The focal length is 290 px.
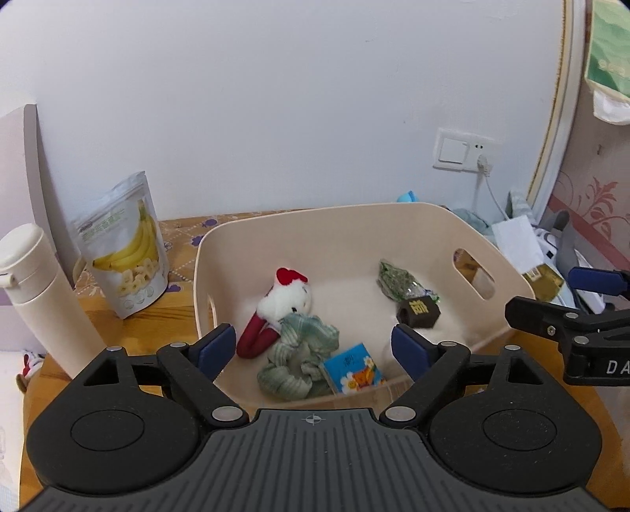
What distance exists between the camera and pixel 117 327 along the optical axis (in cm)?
30.2

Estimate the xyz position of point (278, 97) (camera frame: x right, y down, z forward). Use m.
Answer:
(-0.057, -0.258, 0.421)

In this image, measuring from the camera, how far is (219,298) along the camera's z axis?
11.31 inches

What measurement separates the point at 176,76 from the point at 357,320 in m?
0.45

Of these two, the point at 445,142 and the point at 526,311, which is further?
the point at 445,142

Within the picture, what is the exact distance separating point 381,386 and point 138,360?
0.417 ft

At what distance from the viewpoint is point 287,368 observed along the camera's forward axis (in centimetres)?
25.2

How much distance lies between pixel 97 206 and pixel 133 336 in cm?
15.7

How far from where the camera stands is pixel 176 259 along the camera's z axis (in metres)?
0.41

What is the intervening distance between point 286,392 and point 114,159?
1.521 ft

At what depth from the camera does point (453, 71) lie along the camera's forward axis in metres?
0.44

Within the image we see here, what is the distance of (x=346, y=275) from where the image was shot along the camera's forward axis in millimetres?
376

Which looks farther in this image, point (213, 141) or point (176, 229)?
point (176, 229)

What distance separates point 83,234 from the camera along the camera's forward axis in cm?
24.0

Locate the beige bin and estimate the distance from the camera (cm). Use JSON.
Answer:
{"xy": [347, 224], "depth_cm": 33.1}

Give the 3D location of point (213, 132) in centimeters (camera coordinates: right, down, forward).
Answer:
(-16.5, -20.6, 43.1)

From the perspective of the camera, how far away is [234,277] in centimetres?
31.5

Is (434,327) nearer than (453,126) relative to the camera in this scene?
Yes
